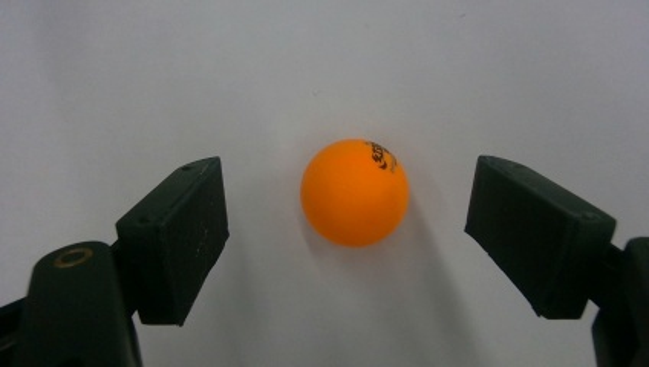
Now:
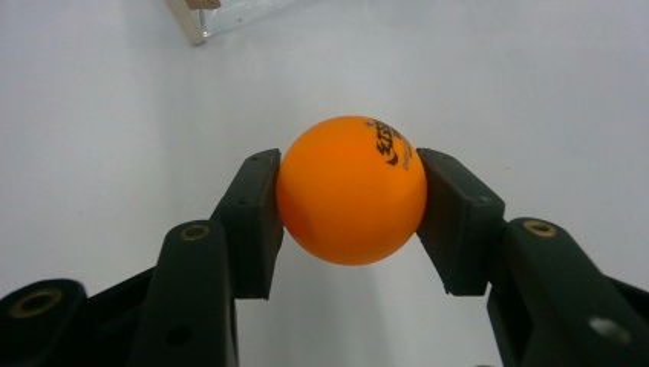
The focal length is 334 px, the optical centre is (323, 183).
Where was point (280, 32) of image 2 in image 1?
out of view
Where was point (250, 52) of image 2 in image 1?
out of view
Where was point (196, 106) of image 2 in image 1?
[82, 21]
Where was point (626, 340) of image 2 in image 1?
on the gripper
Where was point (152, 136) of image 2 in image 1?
[29, 65]
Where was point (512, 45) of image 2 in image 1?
out of view
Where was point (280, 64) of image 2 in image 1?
out of view
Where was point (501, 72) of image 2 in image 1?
out of view
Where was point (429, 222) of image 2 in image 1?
on the gripper
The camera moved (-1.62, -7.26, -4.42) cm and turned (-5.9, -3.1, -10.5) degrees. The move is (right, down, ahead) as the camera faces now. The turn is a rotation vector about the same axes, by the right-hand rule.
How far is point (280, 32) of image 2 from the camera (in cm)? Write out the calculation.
In image 1: out of view, so can't triangulate
Estimated depth ≈ 21.1 cm
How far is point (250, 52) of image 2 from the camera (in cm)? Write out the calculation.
In image 1: out of view, so can't triangulate
Estimated depth ≈ 21.1 cm
